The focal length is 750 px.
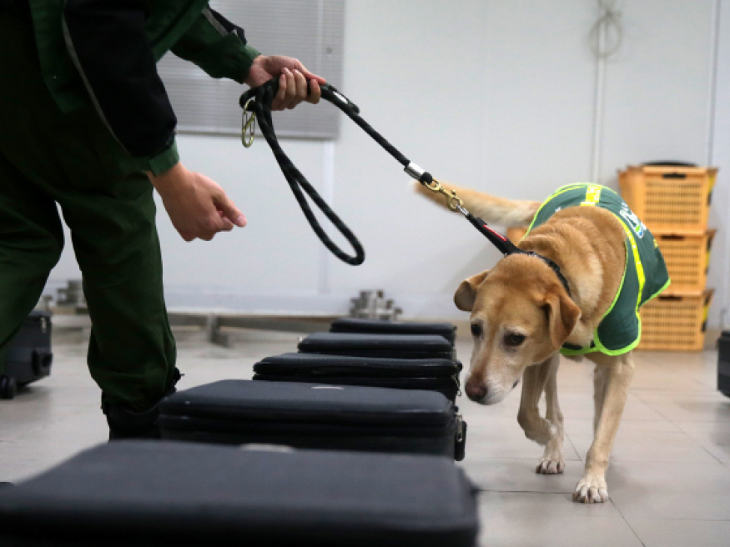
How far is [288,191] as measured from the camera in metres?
6.20

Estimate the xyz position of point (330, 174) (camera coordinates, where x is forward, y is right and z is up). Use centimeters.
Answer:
(612, -28, 81)

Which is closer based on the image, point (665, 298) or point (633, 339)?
point (633, 339)

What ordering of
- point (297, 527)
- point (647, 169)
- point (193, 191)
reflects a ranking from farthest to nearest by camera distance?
point (647, 169) > point (193, 191) > point (297, 527)

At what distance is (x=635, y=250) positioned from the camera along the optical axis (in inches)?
86.3

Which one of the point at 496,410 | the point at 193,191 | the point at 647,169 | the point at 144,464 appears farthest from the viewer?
the point at 647,169

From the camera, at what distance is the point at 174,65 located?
5.90 metres

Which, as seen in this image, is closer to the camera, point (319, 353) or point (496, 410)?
point (319, 353)

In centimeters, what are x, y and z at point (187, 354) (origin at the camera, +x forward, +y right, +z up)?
(448, -107, -49)

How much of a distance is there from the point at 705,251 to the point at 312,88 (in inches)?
187

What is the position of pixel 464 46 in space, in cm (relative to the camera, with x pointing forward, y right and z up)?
(610, 80, 183)

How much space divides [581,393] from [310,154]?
3307mm

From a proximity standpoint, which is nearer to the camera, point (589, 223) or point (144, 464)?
point (144, 464)

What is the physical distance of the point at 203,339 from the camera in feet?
17.6

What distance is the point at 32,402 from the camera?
284 cm

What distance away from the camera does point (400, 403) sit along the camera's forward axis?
3.80ft

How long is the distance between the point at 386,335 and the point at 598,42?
4.56 m

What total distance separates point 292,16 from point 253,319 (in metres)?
2.45

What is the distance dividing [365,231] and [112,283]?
474 cm

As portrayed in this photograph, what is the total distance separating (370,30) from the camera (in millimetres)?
6051

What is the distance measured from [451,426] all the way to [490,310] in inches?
32.4

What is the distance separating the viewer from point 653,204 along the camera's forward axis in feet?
18.3

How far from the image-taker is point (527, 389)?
2237 millimetres
